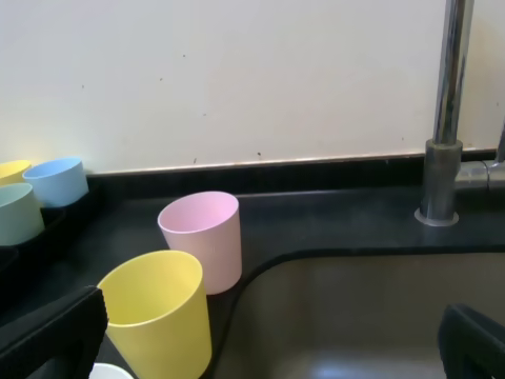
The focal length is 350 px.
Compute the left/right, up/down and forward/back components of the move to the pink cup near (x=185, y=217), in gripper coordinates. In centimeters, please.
The hand-frame displacement from the fingertips to the pink cup near (x=185, y=217) is 9.1 centimeters to the left, 11.1 centimeters down and 21.7 centimeters forward.
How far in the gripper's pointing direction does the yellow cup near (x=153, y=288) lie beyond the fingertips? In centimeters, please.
12.4 centimeters or so.
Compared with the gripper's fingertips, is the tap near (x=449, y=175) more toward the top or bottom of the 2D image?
The tap near (x=449, y=175) is closer to the top edge than the gripper's fingertips.
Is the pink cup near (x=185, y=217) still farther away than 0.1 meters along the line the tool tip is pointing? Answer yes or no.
yes
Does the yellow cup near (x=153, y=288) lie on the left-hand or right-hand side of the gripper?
I'm going with left.
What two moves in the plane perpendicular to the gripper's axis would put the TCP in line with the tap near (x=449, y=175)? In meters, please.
The alignment correction needed for the tap near (x=449, y=175) in the gripper frame is 0.186 meters to the right and 0.084 meters down.
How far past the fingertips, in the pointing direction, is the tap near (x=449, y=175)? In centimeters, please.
Roughly 26.4 centimeters ahead of the tips.
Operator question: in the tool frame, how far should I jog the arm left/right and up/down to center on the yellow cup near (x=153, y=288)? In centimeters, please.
It's 9.5 centimeters to the left and 11.8 centimeters down in the gripper's frame.
